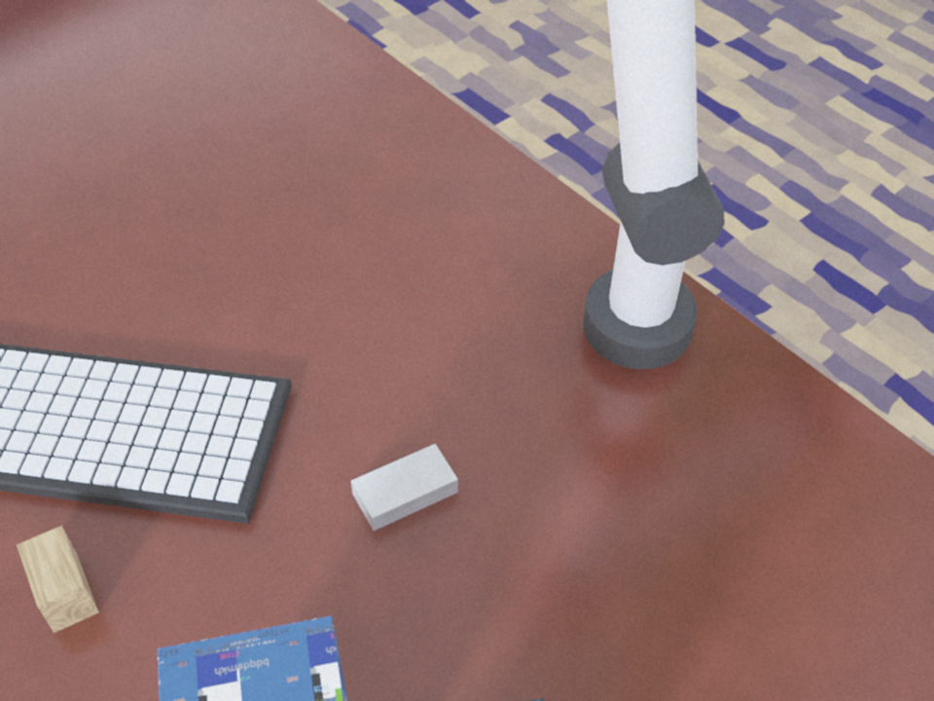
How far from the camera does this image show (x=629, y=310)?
2.969ft

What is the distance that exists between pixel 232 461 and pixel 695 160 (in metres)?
0.407

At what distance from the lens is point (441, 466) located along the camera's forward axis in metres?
0.847

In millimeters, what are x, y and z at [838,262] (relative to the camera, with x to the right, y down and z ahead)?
(745, -177, 2253)

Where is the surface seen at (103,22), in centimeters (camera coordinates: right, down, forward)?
(-40.0, -36.1, 123.8)

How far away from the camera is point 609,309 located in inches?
36.49

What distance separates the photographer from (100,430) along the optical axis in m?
0.868

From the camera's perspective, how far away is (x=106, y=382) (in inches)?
35.35

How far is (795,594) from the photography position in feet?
2.630

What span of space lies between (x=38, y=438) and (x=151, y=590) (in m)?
0.159

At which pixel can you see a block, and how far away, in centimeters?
[56,579], 76.1 centimeters

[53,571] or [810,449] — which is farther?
[810,449]

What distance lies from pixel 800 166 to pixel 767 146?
0.290 feet

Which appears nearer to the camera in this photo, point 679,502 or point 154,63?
point 679,502

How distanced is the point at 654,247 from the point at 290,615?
0.372 meters

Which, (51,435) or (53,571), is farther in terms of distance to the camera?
(51,435)

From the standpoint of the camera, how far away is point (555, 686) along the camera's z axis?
757 mm

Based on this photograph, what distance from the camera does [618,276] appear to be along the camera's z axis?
0.895 metres
